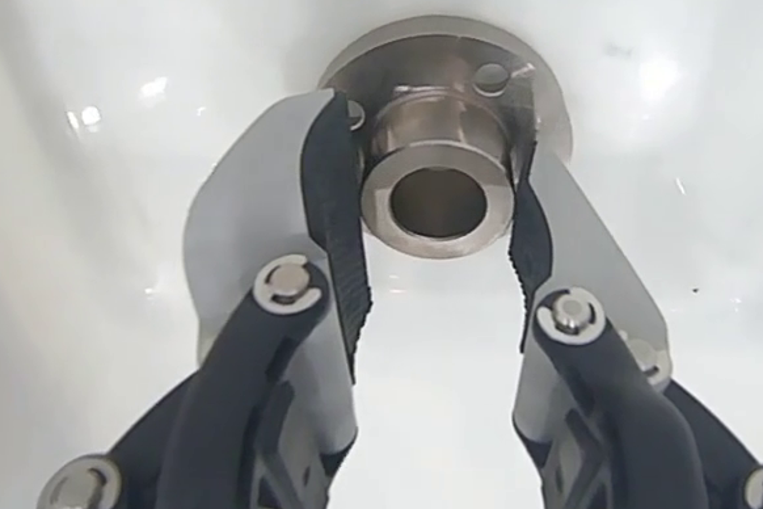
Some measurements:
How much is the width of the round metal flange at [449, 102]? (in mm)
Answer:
The round metal flange at [449, 102]: about 42 millimeters.
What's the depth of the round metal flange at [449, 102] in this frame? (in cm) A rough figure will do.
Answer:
Maybe 12 centimeters.
